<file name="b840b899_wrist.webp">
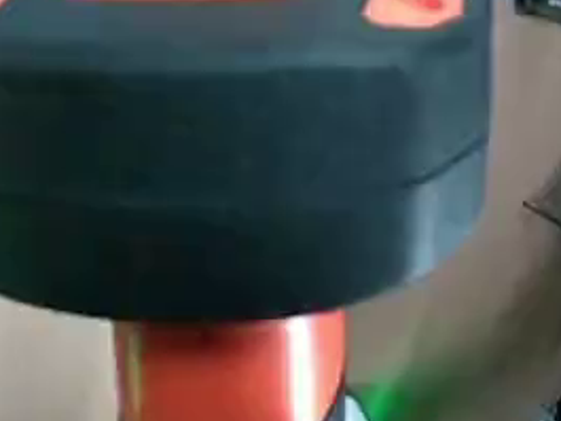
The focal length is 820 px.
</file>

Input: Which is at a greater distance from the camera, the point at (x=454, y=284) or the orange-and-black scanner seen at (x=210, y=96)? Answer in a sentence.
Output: The point at (x=454, y=284) is more distant.
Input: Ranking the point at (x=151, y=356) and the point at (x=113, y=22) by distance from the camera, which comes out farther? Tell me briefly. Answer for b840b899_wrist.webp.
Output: the point at (x=151, y=356)
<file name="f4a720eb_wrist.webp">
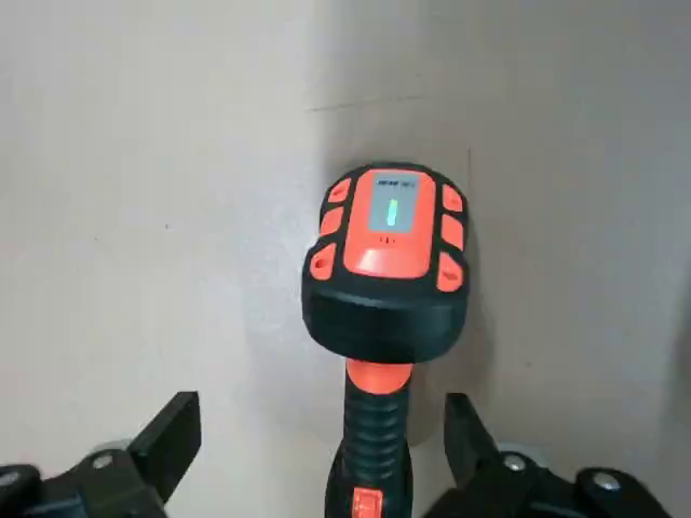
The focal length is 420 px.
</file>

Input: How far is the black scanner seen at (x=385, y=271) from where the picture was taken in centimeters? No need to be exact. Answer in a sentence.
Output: I'd estimate 16 centimetres.
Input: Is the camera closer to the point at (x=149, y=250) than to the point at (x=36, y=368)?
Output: yes
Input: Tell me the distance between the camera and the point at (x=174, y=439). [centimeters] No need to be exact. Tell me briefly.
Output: 12 centimetres from the camera.
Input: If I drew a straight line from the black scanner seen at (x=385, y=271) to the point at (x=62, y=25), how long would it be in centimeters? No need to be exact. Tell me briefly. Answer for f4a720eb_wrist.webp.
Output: Somewhere around 23 centimetres.
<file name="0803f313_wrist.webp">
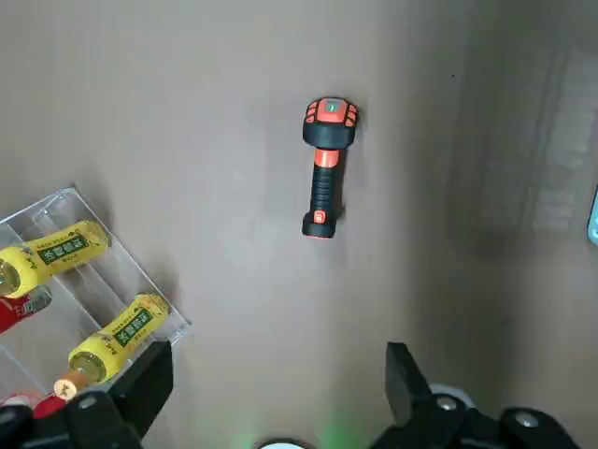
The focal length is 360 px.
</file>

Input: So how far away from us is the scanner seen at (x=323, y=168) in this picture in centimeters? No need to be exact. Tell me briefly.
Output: 49 centimetres or so.
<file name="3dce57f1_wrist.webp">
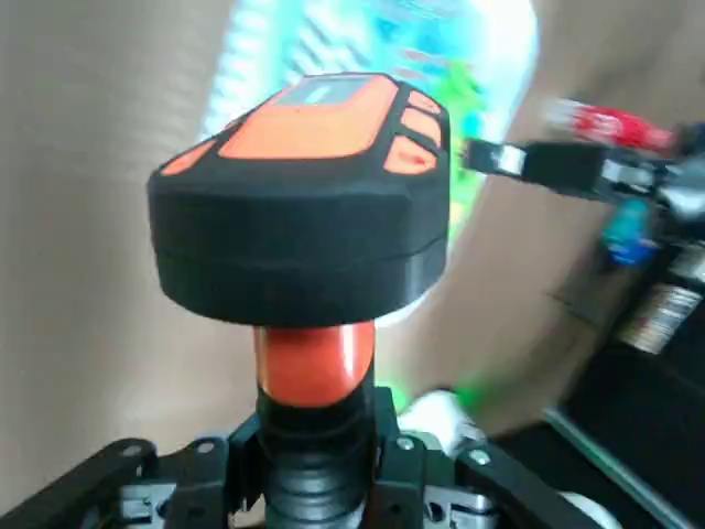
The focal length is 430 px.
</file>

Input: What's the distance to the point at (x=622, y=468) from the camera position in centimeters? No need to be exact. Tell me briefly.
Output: Around 122 centimetres.
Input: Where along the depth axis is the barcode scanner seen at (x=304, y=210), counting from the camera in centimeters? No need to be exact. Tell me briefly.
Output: Maybe 8 centimetres.
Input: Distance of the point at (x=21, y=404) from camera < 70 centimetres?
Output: yes
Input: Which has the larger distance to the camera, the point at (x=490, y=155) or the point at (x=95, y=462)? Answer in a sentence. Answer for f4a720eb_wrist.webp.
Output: I'd go with the point at (x=490, y=155).
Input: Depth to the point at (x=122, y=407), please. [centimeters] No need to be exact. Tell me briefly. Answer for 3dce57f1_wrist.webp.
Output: 55 centimetres, roughly.
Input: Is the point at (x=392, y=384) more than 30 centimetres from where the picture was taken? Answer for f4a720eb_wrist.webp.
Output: no
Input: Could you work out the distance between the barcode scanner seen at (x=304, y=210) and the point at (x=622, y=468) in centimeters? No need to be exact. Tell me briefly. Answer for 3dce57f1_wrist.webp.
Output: Around 150 centimetres, point to point.
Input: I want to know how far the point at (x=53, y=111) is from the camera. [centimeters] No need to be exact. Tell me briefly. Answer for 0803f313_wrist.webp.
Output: 57 centimetres.
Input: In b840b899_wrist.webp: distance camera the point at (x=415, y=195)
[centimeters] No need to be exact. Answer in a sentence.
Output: The depth is 8 centimetres.
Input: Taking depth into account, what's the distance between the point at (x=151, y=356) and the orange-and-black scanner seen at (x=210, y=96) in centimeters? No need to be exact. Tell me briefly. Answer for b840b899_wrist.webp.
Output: Estimated: 4 centimetres.
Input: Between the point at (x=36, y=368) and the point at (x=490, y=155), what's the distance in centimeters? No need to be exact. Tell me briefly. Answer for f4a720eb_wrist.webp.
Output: Just about 35 centimetres.
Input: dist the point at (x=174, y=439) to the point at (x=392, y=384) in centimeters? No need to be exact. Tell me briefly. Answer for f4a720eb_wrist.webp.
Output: About 9 centimetres, straight-line.
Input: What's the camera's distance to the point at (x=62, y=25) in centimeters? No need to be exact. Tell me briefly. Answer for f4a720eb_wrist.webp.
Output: About 23 centimetres from the camera.
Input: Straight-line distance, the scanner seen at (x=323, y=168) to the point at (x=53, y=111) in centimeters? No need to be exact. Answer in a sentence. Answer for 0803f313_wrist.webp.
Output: That's roughly 44 centimetres.
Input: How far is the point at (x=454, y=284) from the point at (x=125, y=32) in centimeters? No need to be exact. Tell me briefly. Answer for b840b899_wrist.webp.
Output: Best guess: 96 centimetres.
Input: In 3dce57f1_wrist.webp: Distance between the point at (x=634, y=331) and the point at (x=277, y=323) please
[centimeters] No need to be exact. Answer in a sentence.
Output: I get 113 centimetres.
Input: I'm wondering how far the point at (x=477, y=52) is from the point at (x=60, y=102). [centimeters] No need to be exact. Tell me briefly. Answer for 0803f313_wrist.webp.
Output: approx 63 centimetres
